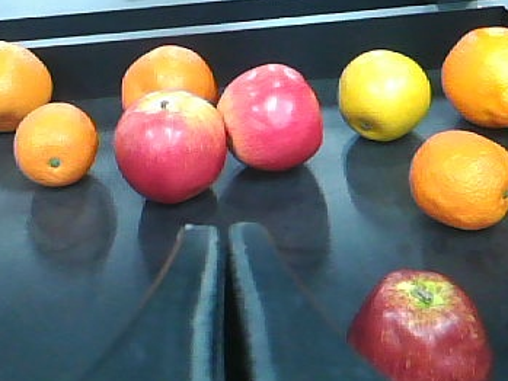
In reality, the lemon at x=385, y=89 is 0.080 m wide.
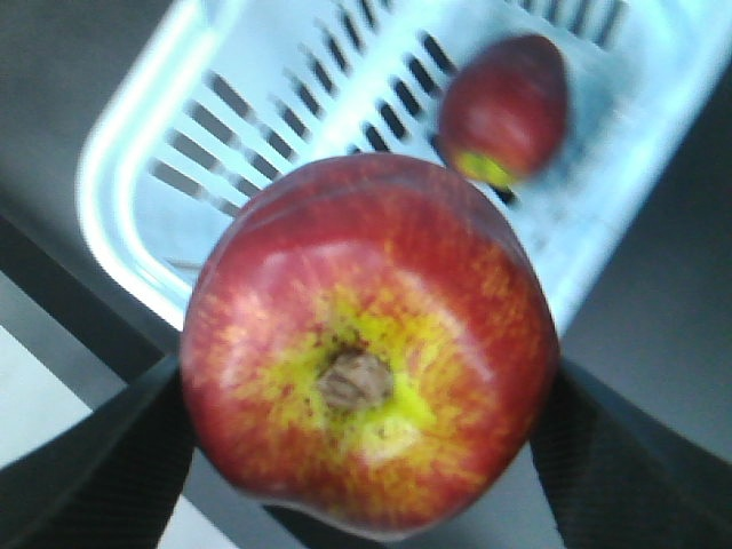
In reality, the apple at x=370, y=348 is 0.067 m wide.
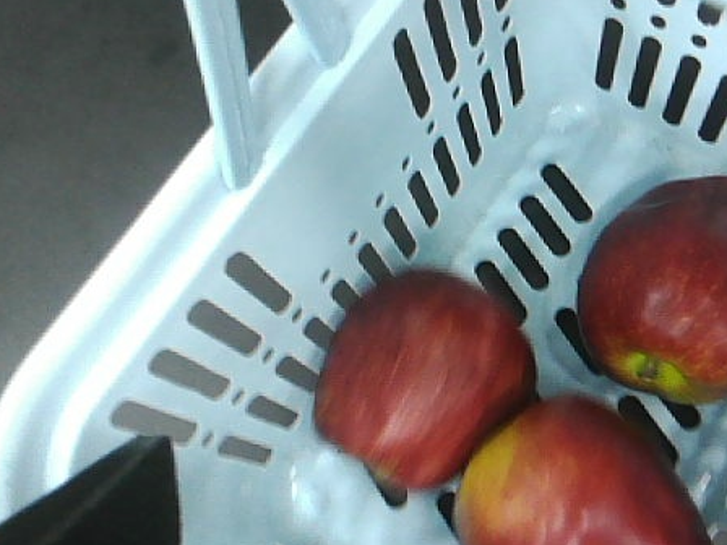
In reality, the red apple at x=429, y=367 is 0.075 m wide.
